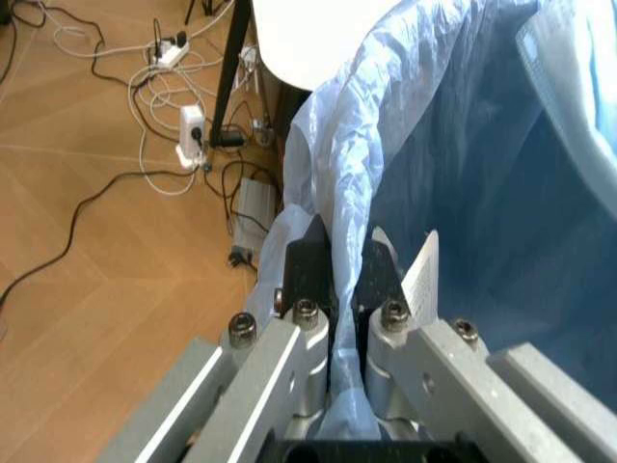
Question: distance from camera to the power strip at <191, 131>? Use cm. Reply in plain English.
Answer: The distance between the lens and the power strip at <191, 131> is 108.4 cm.

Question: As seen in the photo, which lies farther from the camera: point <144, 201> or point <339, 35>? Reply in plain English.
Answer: Of point <144, 201> and point <339, 35>, the one with the larger depth is point <144, 201>.

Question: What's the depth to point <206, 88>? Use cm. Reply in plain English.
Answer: In camera coordinates, point <206, 88> has a depth of 141.3 cm.

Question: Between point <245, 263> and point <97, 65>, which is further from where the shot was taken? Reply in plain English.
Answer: Between point <97, 65> and point <245, 263>, the greater distance from the camera belongs to point <97, 65>.

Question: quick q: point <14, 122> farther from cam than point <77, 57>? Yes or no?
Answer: No.

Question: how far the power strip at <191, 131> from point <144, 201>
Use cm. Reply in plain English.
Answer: A string stretched from the power strip at <191, 131> to point <144, 201> would measure 23.8 cm.

